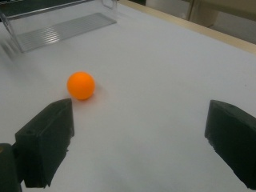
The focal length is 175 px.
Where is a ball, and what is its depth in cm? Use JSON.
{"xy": [82, 85], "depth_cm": 24.0}
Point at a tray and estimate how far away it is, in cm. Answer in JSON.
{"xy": [53, 19], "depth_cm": 36.3}
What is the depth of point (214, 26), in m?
2.015
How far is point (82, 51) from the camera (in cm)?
36.5
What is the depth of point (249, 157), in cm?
6.8
